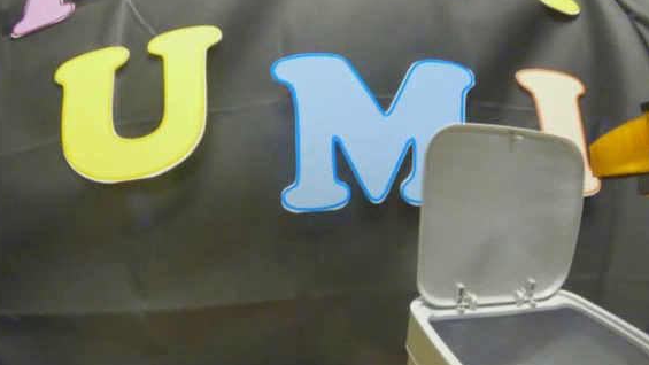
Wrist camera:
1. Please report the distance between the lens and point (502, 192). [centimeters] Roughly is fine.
50 cm
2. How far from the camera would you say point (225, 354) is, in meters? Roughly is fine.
0.88 m
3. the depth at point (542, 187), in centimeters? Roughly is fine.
50 cm
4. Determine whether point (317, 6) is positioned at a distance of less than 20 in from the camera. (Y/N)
N
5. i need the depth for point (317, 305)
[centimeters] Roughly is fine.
91 cm
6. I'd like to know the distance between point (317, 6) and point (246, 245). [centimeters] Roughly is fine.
80 cm
